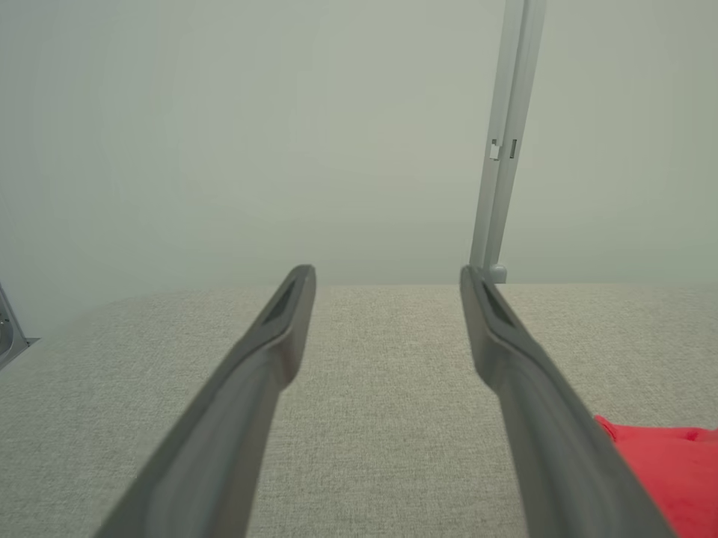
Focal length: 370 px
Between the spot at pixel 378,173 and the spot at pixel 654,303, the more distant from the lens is the spot at pixel 378,173.
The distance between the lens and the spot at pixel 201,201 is 689 mm.
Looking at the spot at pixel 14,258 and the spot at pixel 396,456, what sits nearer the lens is the spot at pixel 396,456.
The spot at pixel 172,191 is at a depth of 681 mm.
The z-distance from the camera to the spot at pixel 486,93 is 609 mm.
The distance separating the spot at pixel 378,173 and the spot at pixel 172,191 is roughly 383 mm.
